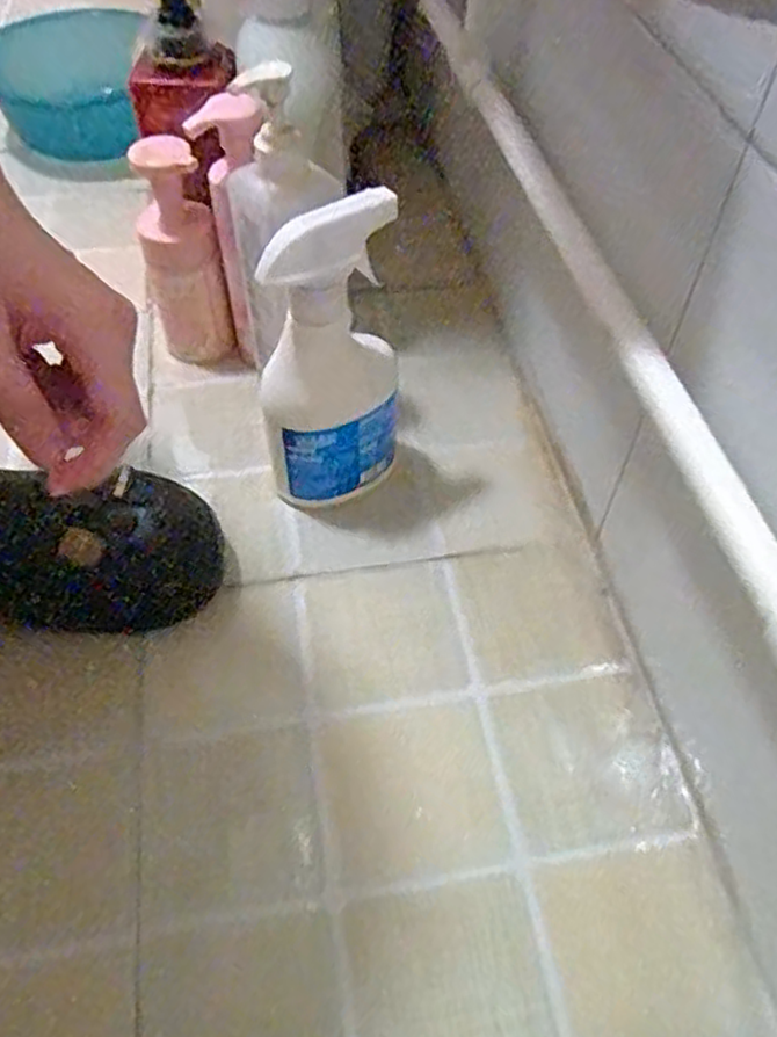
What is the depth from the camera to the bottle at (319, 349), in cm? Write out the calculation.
Opposite edges: (329, 203), (327, 507)
Physical span parallel to the image plane ≈ 19.5 cm
Apparent span = √((329 − 327)² + (507 − 203)²) = 304 px
Focal length ≈ 800 px
Depth = focal length × physical span ÷ apparent span = 800 × 19.5 ÷ 304 = 51.3 cm
